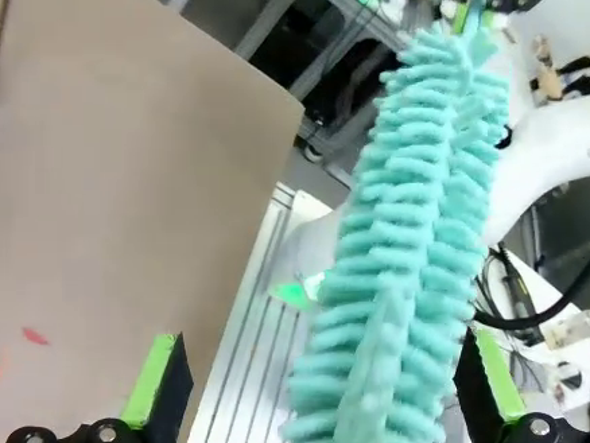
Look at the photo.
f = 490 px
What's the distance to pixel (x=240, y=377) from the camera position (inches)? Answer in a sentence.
Pixel (x=240, y=377) appears at a camera distance of 28 inches.

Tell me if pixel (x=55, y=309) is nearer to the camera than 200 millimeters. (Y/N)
N

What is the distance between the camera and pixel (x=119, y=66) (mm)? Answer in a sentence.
The distance from the camera to pixel (x=119, y=66) is 651 millimeters.

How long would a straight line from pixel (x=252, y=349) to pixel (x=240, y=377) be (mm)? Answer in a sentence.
The real-world distance between pixel (x=252, y=349) and pixel (x=240, y=377) is approximately 53 millimeters.

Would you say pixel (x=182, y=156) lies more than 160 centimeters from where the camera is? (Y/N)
N

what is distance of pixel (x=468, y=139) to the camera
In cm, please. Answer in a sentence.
Pixel (x=468, y=139) is at a depth of 25 centimeters.

